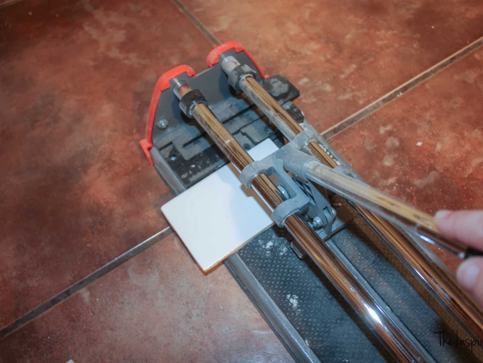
Question: From where this photo was taken, how far away is the metal bracket (cm)? Digits only.
Answer: 49.7

Question: If you measured straight from the metal bracket near [293, 184] to the spot at pixel [73, 109] with a ruler, what would you get (cm)? Digits only.
Answer: 37.3

Question: Need depth of the red plastic end guard near [154, 103] from the camera. I need it in cm. Digits only.
Answer: 59.1

Question: The spot at pixel [265, 268] is less than 80 centimeters from camera, true? Write 1 for yes and 0 for no.
Answer: 1

Question: In three-dimensional space, how far apart are the red plastic end guard near [154, 103] and the spot at pixel [65, 167] (cm)? Digits only.
Answer: 16.4

